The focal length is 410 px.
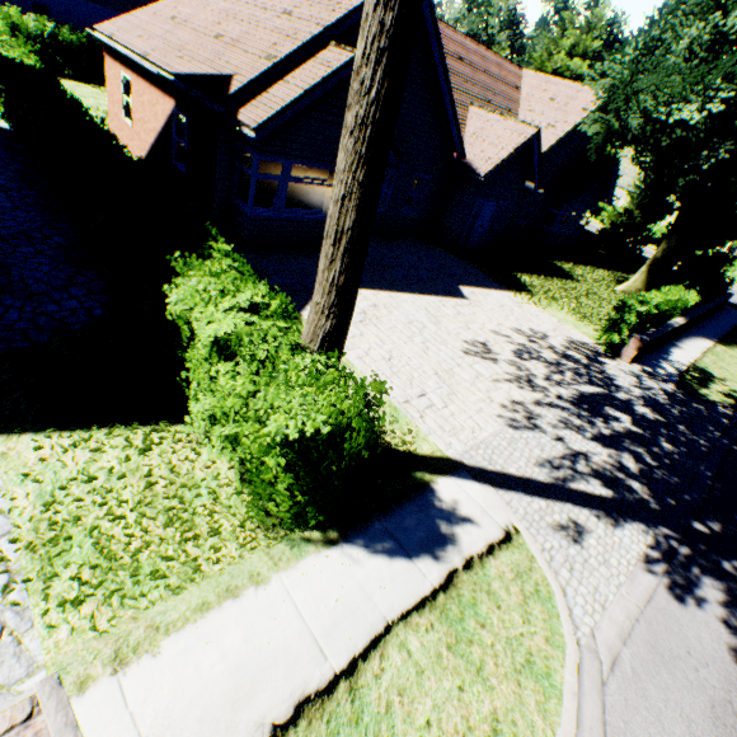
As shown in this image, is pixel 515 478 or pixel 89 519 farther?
pixel 515 478

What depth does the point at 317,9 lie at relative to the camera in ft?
37.7

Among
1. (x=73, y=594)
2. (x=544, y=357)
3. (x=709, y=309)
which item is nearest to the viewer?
(x=73, y=594)

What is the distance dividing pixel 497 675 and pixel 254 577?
3012mm

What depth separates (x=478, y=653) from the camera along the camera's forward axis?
4.71 meters

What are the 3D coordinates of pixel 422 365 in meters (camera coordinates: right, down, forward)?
(1.30, -0.06, 9.84)

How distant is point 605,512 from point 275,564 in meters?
6.08

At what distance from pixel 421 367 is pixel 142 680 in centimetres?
752

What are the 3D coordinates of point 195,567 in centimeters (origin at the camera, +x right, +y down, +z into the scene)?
(-201, 231, 460)

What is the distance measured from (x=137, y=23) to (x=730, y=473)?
75.6ft

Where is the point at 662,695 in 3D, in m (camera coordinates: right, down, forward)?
(3.70, 4.13, 5.04)

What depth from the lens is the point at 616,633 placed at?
18.2ft

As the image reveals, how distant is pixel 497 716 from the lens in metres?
4.25

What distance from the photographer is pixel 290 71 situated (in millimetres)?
10797

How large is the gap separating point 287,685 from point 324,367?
3.27 metres

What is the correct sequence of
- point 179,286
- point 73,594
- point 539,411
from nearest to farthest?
point 73,594 < point 179,286 < point 539,411

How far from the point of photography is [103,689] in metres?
3.51

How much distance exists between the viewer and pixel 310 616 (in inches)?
177

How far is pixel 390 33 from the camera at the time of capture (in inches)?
140

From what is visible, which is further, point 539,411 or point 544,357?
point 544,357

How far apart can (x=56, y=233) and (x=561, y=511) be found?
1253 cm

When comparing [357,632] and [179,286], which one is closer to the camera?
[357,632]

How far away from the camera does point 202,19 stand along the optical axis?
43.6 feet
